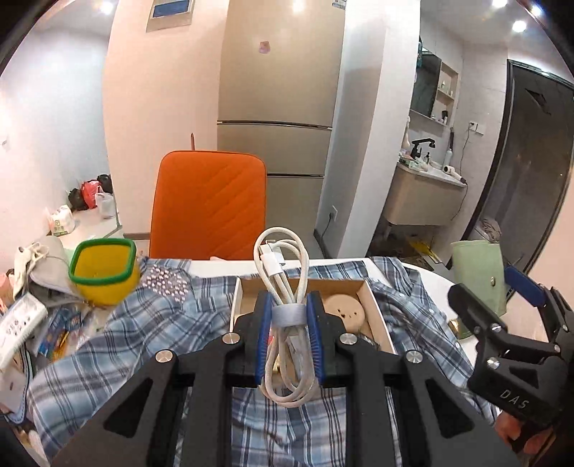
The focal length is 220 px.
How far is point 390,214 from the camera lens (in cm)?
139.2

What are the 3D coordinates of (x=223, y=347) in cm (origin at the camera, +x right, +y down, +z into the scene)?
(-2.2, 3.9, 7.0)

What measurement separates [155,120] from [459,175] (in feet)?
7.96

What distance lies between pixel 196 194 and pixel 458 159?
208.4 centimetres

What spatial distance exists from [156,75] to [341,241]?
5.409 feet

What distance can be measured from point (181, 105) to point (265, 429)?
153.5 cm

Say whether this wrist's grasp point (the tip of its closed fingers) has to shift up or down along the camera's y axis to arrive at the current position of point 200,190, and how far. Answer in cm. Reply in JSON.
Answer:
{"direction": "up", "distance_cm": 17.3}

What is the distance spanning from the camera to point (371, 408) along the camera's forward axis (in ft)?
0.14

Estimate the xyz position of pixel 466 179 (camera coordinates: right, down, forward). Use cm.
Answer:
(157.4, -52.3, 139.5)

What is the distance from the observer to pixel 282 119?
2.772 feet

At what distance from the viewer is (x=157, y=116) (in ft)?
3.56

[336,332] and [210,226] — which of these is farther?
[210,226]

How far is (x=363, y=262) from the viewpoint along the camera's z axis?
0.50 metres

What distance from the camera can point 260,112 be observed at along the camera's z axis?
0.81 meters

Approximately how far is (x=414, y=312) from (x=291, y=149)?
82.6 centimetres

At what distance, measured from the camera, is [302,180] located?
1032 mm

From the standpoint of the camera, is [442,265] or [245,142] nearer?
[245,142]

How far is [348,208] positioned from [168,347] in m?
1.23

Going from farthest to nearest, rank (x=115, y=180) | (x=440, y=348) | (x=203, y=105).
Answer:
1. (x=115, y=180)
2. (x=203, y=105)
3. (x=440, y=348)

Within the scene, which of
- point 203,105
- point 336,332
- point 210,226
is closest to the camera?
point 336,332

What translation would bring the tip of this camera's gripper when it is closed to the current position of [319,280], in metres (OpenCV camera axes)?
(0.060, 0.037, 0.255)

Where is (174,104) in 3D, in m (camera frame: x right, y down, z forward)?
(-0.707, -0.853, 1.072)

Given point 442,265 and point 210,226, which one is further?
point 442,265

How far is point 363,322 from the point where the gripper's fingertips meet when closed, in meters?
0.29

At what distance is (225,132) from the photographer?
32.75 inches

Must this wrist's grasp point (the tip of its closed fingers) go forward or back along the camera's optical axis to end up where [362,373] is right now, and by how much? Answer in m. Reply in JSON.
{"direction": "back", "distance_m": 0.075}

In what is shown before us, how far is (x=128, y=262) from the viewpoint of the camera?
0.30m
